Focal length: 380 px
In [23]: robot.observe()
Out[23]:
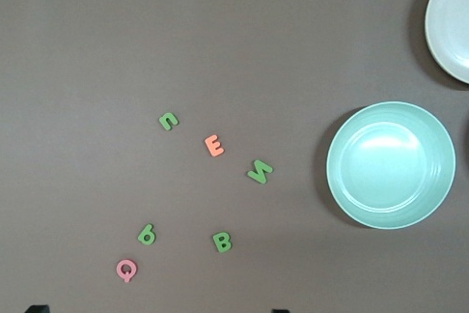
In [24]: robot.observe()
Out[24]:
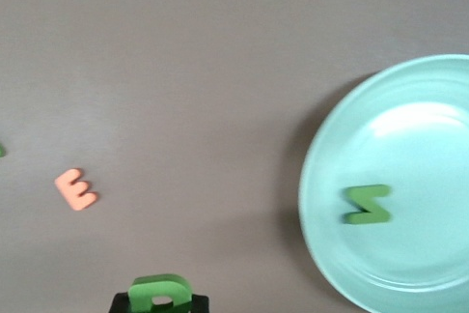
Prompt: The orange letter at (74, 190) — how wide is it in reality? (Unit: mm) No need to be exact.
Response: 24

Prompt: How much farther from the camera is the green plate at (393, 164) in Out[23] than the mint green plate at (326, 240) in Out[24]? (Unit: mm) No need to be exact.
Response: 308

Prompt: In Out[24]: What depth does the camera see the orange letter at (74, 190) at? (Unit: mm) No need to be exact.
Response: 303

